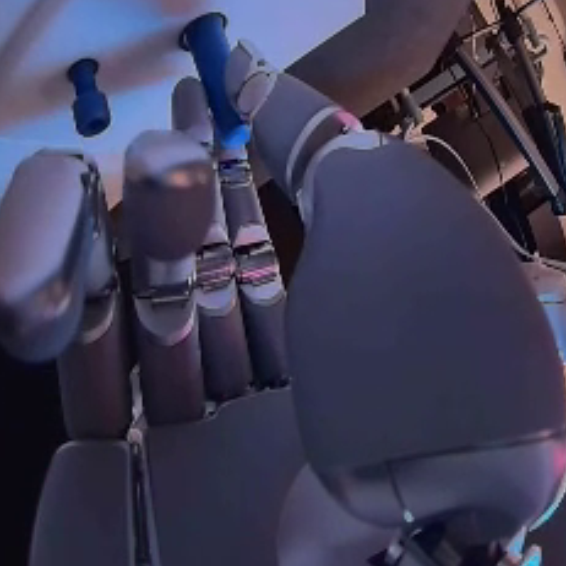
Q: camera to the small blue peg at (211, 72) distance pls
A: 0.112 meters
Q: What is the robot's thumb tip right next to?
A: The thumb tip is right next to the longer peg-like piece.
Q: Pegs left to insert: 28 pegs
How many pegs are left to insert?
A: 28 pegs
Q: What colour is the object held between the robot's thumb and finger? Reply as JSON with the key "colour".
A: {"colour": "blue"}
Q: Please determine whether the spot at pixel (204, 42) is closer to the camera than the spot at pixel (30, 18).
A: no
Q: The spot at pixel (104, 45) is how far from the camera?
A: 0.095 meters
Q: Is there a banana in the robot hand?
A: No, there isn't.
